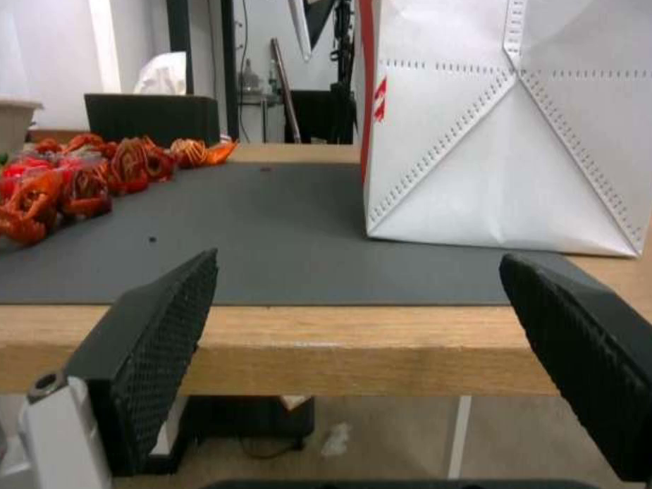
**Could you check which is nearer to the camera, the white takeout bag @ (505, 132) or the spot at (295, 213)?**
Between the white takeout bag @ (505, 132) and the spot at (295, 213), the one that comes first in depth is the white takeout bag @ (505, 132).

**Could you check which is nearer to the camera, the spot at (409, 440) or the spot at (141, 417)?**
Between the spot at (409, 440) and the spot at (141, 417), the one that comes first in depth is the spot at (141, 417).

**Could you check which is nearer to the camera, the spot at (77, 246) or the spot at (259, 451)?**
Between the spot at (77, 246) and the spot at (259, 451), the one that comes first in depth is the spot at (77, 246).

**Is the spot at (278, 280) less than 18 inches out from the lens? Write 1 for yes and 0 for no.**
1

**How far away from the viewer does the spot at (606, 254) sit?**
Along the camera's viewing axis, the spot at (606, 254) is 9 inches out.

